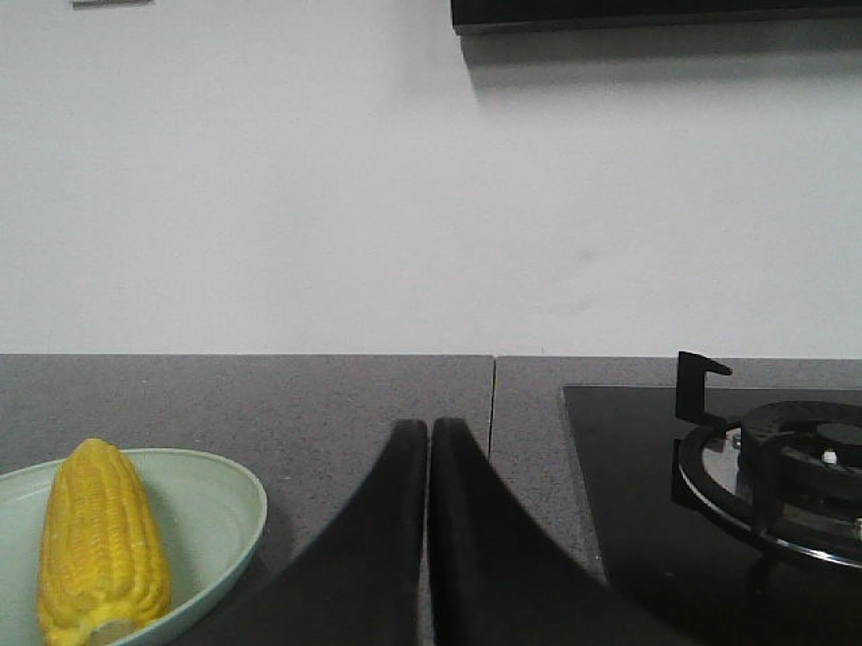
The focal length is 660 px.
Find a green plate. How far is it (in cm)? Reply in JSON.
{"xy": [208, 501], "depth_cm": 37.1}
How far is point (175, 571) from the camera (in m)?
0.34
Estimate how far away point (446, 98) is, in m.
0.63
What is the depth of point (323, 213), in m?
0.67
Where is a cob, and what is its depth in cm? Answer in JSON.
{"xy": [103, 564], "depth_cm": 28.2}
